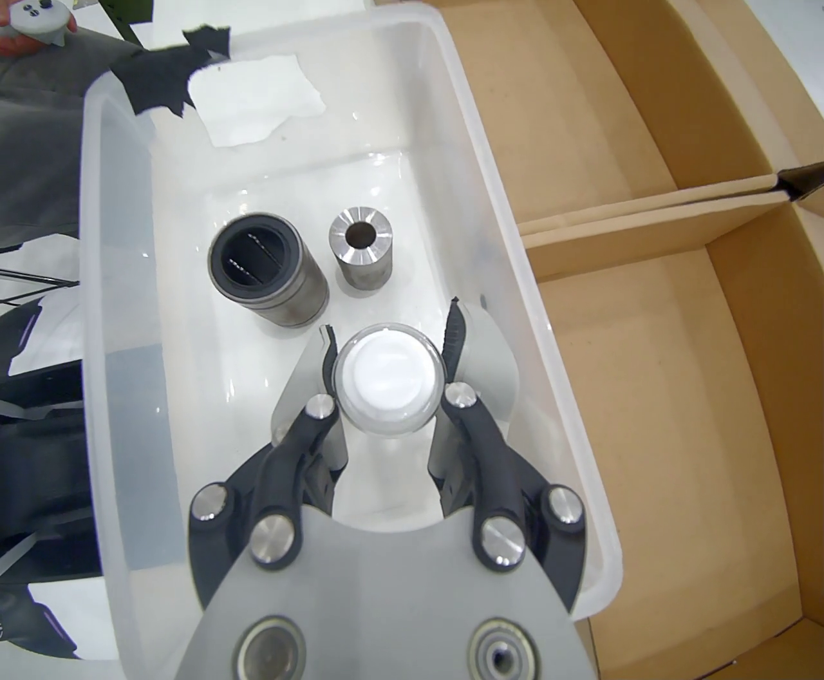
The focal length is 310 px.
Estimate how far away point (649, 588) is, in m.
0.19
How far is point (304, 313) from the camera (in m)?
0.20
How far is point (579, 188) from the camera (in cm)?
24.5
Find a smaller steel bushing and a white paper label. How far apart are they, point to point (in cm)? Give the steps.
Smaller steel bushing: at (361, 248), depth ≈ 19.7 cm
White paper label: at (258, 97), depth ≈ 18.3 cm
Difference across the image ≈ 11.1 cm
Depth difference = 19.7 - 18.3 = 1.4 cm
Distance = √(difference across the image² + depth difference²) = √(11.1² + 1.4²) = 11.2 cm
